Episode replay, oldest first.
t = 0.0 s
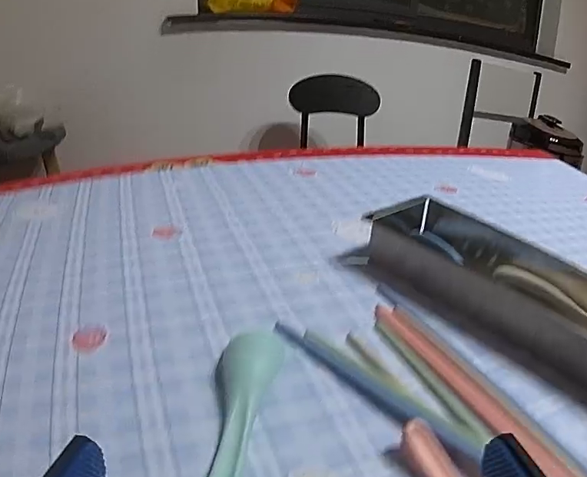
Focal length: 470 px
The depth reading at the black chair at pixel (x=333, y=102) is 126.0 centimeters.
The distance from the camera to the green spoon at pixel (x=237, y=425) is 23.3 centimeters.
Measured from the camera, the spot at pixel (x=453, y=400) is 25.9 centimeters away.
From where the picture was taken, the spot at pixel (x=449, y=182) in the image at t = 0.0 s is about 61.8 centimeters away.
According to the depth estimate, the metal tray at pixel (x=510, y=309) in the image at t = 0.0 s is 30.5 centimeters from the camera.
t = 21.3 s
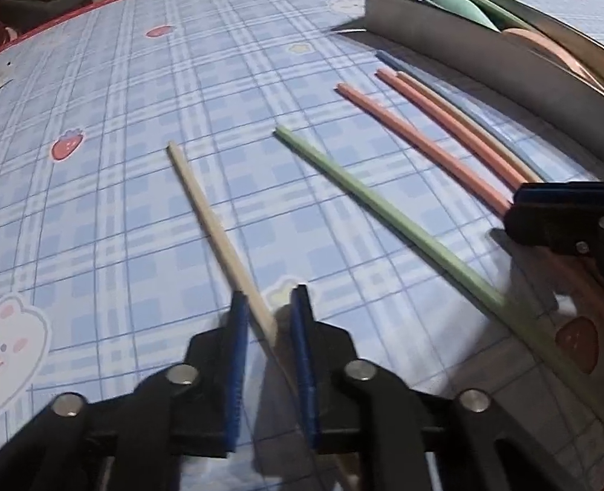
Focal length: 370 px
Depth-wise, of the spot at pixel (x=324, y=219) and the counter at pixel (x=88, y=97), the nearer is the spot at pixel (x=324, y=219).
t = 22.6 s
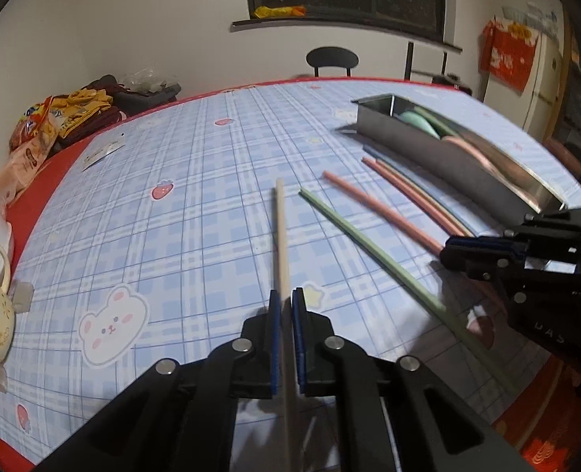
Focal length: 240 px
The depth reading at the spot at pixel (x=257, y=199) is 19.7 centimeters.
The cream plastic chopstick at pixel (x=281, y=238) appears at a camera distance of 16.2 centimeters.
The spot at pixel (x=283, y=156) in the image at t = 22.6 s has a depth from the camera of 24.0 centimeters.
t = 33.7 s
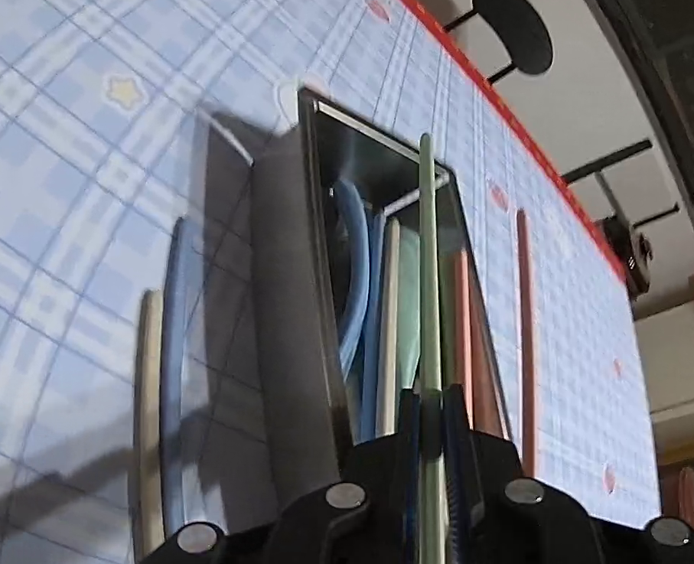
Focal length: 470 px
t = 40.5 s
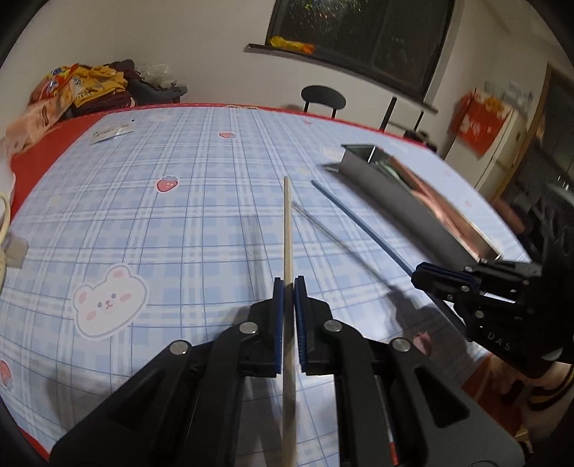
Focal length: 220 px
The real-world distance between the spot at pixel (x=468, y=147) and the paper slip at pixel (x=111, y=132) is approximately 224.4 centimeters.
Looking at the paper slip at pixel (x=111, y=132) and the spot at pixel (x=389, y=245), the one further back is the paper slip at pixel (x=111, y=132).
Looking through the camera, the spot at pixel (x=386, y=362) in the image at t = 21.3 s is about 12.1 centimeters away.
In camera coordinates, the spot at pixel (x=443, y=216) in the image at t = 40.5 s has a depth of 25.9 centimeters.
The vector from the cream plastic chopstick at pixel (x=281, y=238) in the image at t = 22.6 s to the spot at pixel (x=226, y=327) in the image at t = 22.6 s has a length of 6.8 centimeters.
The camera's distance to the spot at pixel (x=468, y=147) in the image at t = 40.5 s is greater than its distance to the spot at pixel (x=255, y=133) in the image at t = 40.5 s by 97.6 centimeters.
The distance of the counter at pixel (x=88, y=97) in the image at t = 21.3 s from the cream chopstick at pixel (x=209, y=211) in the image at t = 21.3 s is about 16.5 centimeters.
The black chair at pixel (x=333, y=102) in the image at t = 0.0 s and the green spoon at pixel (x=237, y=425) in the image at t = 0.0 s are 113.9 centimeters apart.
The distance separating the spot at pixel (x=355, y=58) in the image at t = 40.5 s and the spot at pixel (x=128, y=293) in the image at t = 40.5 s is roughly 167.1 centimeters.
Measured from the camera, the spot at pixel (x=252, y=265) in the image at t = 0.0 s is 39.0 centimeters away.
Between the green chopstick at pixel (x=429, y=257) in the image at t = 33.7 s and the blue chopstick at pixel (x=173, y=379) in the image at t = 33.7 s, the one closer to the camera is the blue chopstick.
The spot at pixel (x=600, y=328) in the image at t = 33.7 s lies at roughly 45.9 centimeters from the camera.
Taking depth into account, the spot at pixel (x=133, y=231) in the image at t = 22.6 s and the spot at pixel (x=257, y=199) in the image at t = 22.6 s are 11.4 centimeters apart.
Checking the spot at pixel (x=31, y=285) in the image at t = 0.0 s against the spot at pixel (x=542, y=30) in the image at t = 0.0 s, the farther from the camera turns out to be the spot at pixel (x=542, y=30) in the image at t = 0.0 s.
